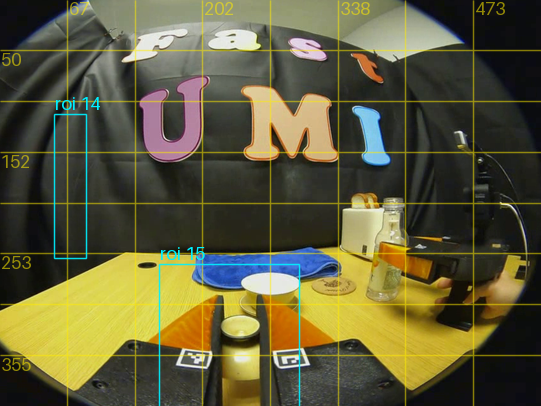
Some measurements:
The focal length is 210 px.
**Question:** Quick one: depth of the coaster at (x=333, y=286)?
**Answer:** 35.3 cm

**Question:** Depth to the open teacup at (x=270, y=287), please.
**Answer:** 25.2 cm

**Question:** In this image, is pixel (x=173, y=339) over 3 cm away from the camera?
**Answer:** yes

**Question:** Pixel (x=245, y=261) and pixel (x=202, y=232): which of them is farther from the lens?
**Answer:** pixel (x=202, y=232)

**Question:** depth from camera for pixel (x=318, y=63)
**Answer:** 70.4 cm

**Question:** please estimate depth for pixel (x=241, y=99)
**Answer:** 62.4 cm

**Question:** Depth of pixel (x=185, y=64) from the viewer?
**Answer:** 58.2 cm

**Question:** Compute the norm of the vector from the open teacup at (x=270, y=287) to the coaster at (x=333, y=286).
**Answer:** 16.9 cm

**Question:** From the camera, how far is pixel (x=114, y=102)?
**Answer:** 51.3 cm

